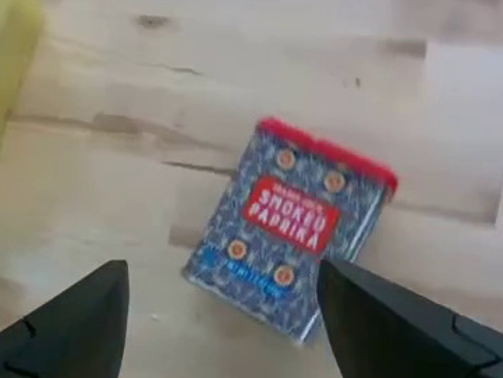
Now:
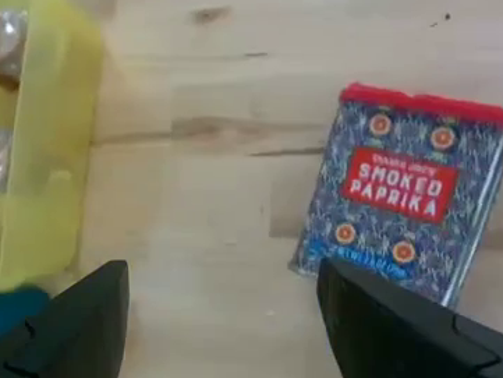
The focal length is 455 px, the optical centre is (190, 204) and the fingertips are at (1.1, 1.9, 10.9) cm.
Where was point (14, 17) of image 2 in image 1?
out of view
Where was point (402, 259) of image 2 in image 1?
[281, 282]
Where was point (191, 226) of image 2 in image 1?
[94, 218]
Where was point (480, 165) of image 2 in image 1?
[359, 211]
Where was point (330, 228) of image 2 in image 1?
[225, 242]
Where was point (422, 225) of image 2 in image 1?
[304, 254]
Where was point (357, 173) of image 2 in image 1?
[258, 198]
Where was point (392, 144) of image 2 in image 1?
[292, 178]
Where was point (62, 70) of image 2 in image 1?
out of view
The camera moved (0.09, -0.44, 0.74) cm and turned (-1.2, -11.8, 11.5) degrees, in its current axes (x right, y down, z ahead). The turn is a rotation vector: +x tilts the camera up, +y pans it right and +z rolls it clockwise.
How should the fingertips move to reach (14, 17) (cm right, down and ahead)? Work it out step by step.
In image 1: out of view, so can't triangulate
Depth ≈ 25.8 cm
Right of the camera ≈ -10.1 cm
Down from the camera ≈ -10.7 cm
Offset = (right, down, depth) - fingertips = (-10.1, -10.7, 25.8) - (1.1, 1.9, 10.9) = (-11.2, -12.6, 14.9) cm
Between the fingers? no
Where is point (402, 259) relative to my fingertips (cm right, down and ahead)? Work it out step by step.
In image 1: (281, 282)
Lens distortion: small, but the shift is too small to rely on once the turn is undone
Depth ≈ 17.0 cm
Right of the camera = (x - centre x) × depth / focal length = (402 - 190) × 17.0 / 455 = 7.9 cm
Down from the camera = (y - centre y) × depth / focal length = (259 - 204) × 17.0 / 455 = 2.1 cm
Offset = (right, down, depth) - fingertips = (7.9, 2.1, 17.0) - (1.1, 1.9, 10.9) = (6.8, 0.2, 6.1) cm
Between the fingers? no
